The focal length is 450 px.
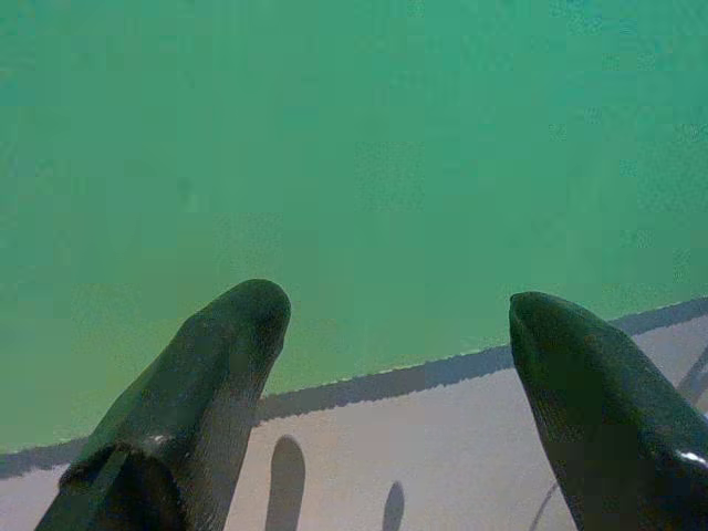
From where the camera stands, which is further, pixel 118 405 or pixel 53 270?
pixel 53 270

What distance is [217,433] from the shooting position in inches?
2.70

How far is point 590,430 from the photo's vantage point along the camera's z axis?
7.0 centimetres

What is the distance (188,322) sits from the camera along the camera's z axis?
0.083 meters

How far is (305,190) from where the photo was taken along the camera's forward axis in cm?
12.4

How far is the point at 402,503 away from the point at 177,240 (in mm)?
225

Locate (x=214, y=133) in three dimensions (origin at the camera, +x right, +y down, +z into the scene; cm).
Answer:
(-3.5, -3.2, 10.9)

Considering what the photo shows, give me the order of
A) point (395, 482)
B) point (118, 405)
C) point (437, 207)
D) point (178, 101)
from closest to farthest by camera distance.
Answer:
point (118, 405), point (178, 101), point (437, 207), point (395, 482)

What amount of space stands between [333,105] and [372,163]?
20 mm

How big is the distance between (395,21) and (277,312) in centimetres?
7.8

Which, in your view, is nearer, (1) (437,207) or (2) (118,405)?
(2) (118,405)

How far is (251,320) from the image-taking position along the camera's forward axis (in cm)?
8.0

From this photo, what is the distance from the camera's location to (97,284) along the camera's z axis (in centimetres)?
11.5

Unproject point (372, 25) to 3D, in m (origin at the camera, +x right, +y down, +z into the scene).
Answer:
(0.004, -0.059, 0.111)

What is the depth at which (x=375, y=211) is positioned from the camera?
135 millimetres

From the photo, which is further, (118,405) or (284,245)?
(284,245)

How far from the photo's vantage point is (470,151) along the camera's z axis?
0.138 m

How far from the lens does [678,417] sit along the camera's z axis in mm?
61

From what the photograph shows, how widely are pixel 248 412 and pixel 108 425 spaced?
0.026 m

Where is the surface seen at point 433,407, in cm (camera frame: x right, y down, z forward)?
(3.9, 7.5, 23.5)

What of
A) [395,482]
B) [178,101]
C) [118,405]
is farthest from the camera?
[395,482]

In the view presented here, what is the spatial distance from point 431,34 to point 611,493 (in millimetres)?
109

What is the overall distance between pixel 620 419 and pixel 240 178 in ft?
0.315
